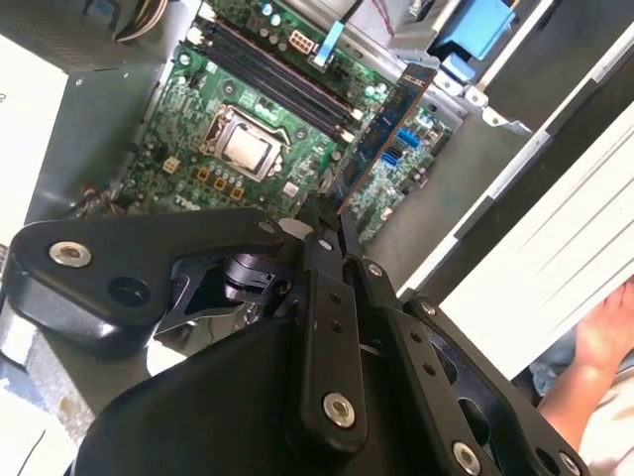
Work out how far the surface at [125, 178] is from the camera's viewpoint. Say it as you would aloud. thirty-nine centimetres
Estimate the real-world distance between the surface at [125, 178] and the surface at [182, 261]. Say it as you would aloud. thirty-five centimetres
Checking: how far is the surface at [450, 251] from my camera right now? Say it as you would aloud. twenty-five centimetres
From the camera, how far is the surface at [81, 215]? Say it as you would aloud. thirty-four centimetres
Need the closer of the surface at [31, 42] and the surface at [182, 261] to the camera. the surface at [182, 261]
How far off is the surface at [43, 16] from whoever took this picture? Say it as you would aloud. twenty-seven centimetres
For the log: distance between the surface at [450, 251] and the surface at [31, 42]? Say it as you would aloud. twenty-seven centimetres
